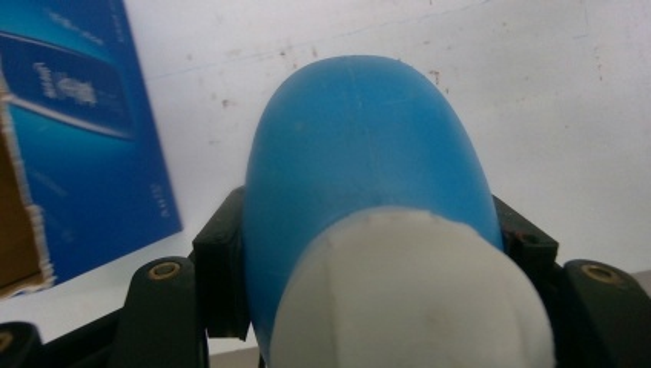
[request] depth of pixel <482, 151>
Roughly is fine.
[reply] 34 cm.
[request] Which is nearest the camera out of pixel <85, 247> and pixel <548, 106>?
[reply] Pixel <85, 247>.
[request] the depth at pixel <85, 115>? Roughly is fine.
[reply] 24 cm.
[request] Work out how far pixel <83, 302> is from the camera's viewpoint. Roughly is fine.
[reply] 35 cm.
